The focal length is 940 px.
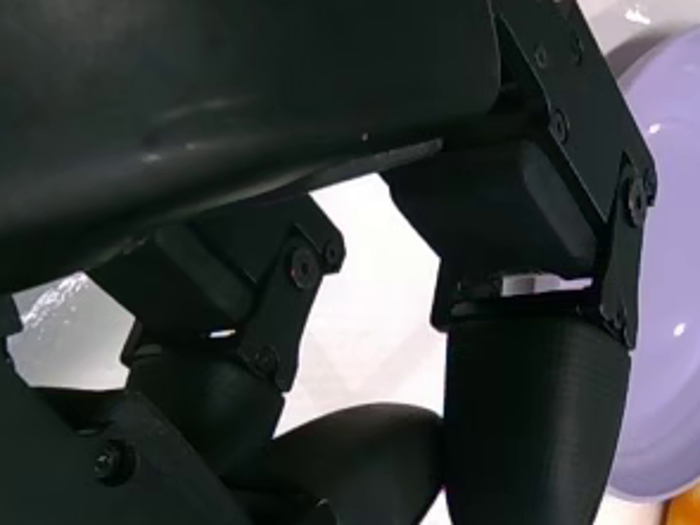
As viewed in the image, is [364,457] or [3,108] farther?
[364,457]

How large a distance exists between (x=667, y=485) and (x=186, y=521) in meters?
0.353

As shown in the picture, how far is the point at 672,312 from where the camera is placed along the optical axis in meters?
0.411

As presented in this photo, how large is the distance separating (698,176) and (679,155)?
2.0 centimetres

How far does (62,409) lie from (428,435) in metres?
0.047

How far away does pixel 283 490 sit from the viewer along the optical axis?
11.5 cm

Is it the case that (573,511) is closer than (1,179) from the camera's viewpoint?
No

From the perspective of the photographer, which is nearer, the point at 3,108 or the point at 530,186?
the point at 3,108

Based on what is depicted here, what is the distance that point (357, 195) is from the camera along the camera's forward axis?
0.948ft

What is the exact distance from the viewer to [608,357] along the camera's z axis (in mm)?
122

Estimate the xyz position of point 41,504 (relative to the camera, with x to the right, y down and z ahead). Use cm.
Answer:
(-2.6, 2.1, 8.5)

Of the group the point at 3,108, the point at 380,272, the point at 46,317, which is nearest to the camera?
the point at 3,108

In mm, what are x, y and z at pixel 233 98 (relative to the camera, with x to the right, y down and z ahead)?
(-8, -12, 76)

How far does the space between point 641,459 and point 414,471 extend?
1.048 feet

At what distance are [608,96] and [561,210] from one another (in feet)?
0.073

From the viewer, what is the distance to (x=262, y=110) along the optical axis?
0.254 ft

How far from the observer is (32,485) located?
85mm

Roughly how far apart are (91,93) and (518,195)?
0.198ft

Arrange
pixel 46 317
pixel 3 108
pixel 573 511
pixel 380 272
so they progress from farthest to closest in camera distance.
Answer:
1. pixel 380 272
2. pixel 46 317
3. pixel 573 511
4. pixel 3 108

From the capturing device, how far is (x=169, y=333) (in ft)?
0.434

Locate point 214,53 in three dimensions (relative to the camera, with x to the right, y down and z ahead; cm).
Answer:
(-1.0, -1.5, 7.5)

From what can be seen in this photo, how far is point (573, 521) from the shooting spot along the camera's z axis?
0.369 feet

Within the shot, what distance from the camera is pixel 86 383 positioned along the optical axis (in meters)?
0.247
